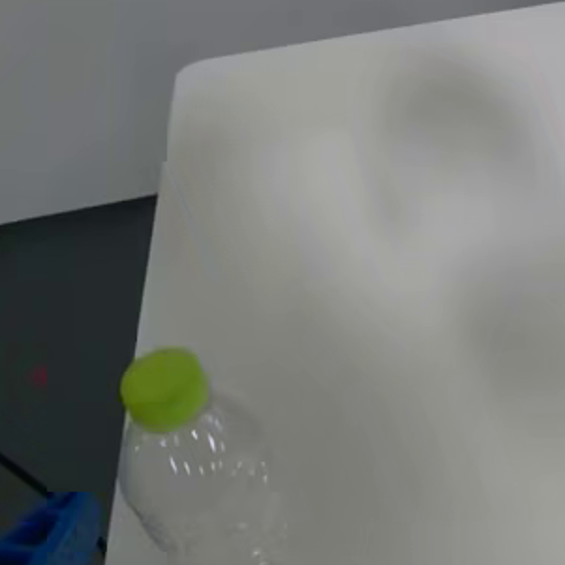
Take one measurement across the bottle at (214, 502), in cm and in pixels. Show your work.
Actual span: about 5.5 cm
Edge pixels: (156, 542), (269, 467)
Span in pixels = sqrt((269 - 156)^2 + (542 - 467)^2) = 136 px
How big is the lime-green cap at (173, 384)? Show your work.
Actual span: about 3.1 cm
Edge pixels: (125, 408), (203, 370)
Span in pixels = sqrt((203 - 125)^2 + (408 - 370)^2) = 87 px
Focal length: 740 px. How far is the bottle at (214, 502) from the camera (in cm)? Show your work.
Distance = focal length * actual span / span in pixels = 740 * 5.5 / 136 = 29.9 cm
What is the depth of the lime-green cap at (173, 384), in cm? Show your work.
Distance = focal length * actual span / span in pixels = 740 * 3.1 / 87 = 26.4 cm
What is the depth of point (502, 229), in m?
0.653
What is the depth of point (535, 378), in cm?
52.3
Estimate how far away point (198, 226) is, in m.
0.696
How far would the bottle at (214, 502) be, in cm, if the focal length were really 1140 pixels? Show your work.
Distance = focal length * actual span / span in pixels = 1140 * 5.5 / 136 = 46.1 cm
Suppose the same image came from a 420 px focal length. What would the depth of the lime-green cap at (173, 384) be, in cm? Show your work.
Distance = focal length * actual span / span in pixels = 420 * 3.1 / 87 = 15.0 cm
